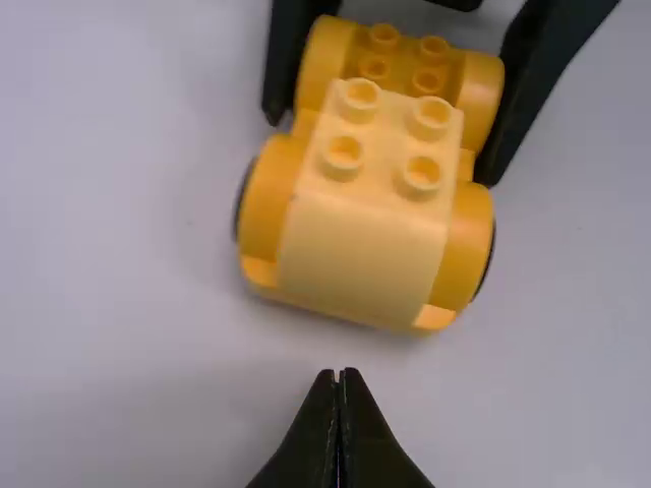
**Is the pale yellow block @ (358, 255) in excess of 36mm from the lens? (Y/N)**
Y.

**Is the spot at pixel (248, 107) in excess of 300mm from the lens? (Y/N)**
N.

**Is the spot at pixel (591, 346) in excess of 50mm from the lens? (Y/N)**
Y.

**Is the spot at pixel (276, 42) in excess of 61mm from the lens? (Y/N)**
Y.

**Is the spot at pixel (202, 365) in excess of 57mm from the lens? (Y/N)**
Y.

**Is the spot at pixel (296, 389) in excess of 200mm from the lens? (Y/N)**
N.

